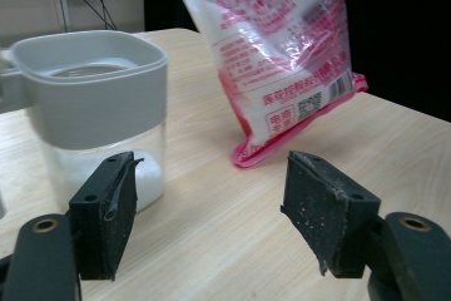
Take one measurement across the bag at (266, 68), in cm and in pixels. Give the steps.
Real size ≈ 11.7 cm
Endpoints: (220, 82), (349, 44)
Apparent size = √((349 - 220)² + (82 - 44)²) = 134 px
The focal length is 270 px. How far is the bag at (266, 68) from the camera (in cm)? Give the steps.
Depth = focal length · real size / apparent size = 270 · 11.7 / 134 = 23.6 cm
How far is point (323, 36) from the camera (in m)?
0.222
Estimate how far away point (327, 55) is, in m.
0.224
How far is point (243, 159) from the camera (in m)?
0.243
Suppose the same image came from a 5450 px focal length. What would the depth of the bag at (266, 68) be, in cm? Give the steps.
Depth = focal length · real size / apparent size = 5450 · 11.7 / 134 = 475.9 cm
